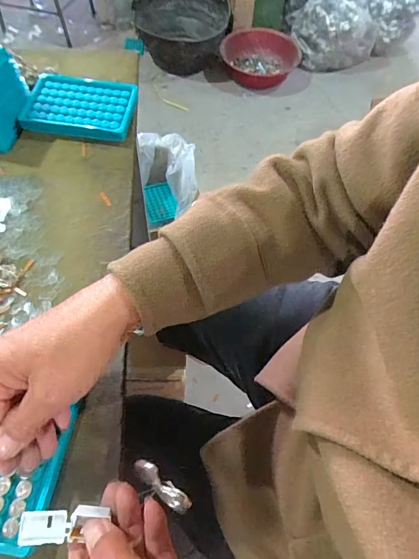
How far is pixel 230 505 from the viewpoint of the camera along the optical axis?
373 millimetres

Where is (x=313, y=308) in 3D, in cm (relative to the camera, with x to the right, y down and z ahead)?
(12.4, 3.5, 44.8)

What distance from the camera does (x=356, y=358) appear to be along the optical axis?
9.74 inches

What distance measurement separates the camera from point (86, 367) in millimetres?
235

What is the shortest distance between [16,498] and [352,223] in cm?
31.1

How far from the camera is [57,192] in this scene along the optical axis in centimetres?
43.0

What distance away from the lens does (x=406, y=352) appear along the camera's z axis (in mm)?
197

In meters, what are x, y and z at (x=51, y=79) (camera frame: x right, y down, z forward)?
(-0.207, -0.262, 0.492)

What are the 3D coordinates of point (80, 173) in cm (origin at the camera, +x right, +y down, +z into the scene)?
(-15.3, -12.5, 44.4)

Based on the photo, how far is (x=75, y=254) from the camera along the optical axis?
0.392 metres

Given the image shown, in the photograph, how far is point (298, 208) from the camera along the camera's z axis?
286 millimetres

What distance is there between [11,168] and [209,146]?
1177 mm

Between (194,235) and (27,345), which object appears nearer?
(27,345)

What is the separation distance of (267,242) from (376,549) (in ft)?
0.616

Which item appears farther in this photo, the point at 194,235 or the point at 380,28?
the point at 380,28

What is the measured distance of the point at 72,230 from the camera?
40.7cm

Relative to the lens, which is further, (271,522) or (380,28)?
(380,28)

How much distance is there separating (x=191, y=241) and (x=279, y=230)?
2.80 inches

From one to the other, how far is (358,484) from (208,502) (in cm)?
28.7

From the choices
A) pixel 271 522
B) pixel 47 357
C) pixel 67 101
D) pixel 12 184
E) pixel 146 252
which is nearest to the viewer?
pixel 47 357

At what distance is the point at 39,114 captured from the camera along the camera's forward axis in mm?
468

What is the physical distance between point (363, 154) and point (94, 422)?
0.291m

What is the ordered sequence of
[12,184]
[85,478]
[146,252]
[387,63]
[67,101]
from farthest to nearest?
[387,63]
[67,101]
[12,184]
[85,478]
[146,252]
